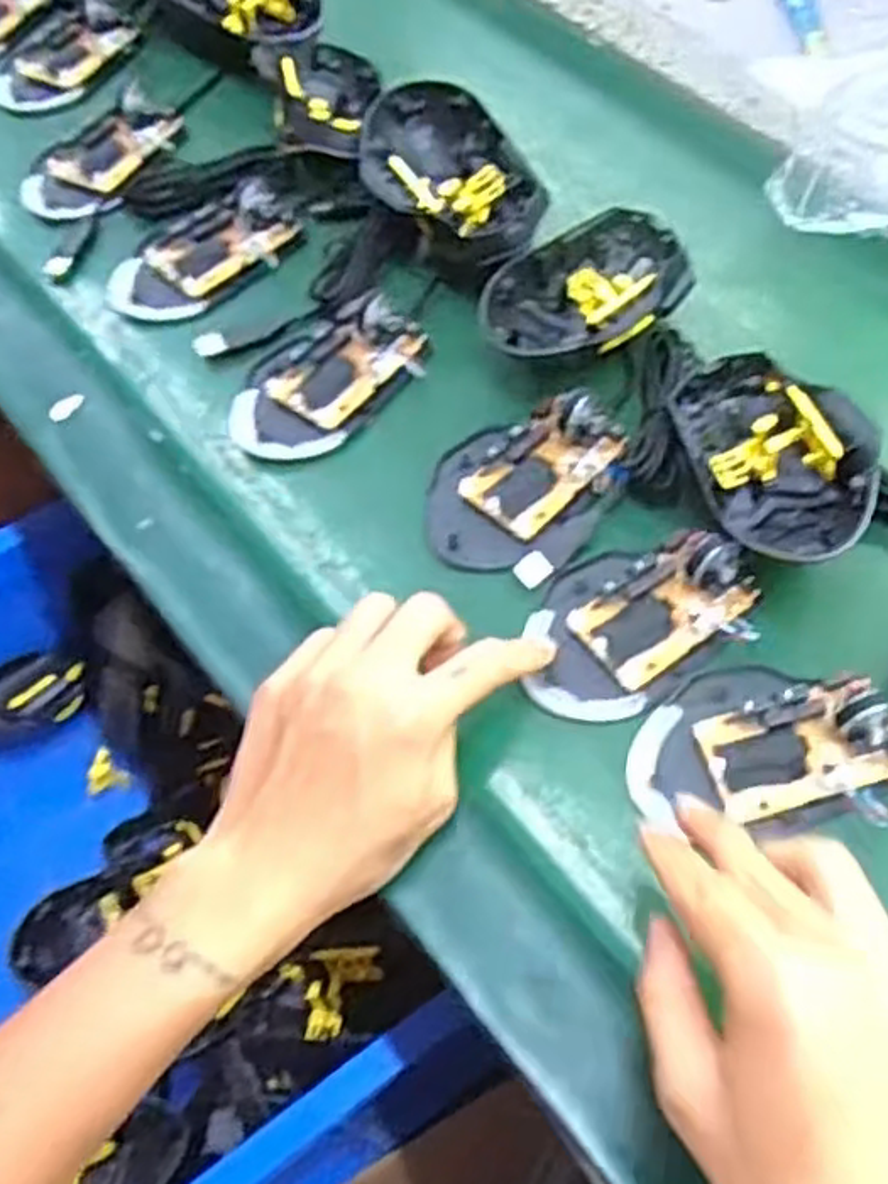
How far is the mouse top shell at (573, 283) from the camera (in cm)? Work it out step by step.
Edge pixels: (492, 341), (681, 242)
Real size ~ 11.1 cm
Size in pixels = sqrt((681 - 492)**2 + (341 - 242)**2) = 213 px
Focal length ~ 1030 px
Distance = focal length * real size / size in pixels = 1030 * 11.1 / 213 = 53.7 cm
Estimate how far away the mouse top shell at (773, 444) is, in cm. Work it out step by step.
Edge pixels: (675, 436), (879, 436)
Real size ~ 9.2 cm
Size in pixels = 879 - 675 = 204 px
Distance = focal length * real size / size in pixels = 1030 * 9.2 / 204 = 46.5 cm
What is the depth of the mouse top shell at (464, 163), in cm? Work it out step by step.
Edge pixels: (377, 99), (524, 248)
Real size ~ 11.4 cm
Size in pixels = sqrt((524 - 377)**2 + (248 - 99)**2) = 209 px
Distance = focal length * real size / size in pixels = 1030 * 11.4 / 209 = 56.2 cm
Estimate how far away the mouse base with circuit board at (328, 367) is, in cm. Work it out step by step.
Edge pixels: (240, 450), (412, 321)
Real size ~ 11.0 cm
Size in pixels = sqrt((412 - 240)**2 + (450 - 321)**2) = 215 px
Distance = focal length * real size / size in pixels = 1030 * 11.0 / 215 = 52.7 cm
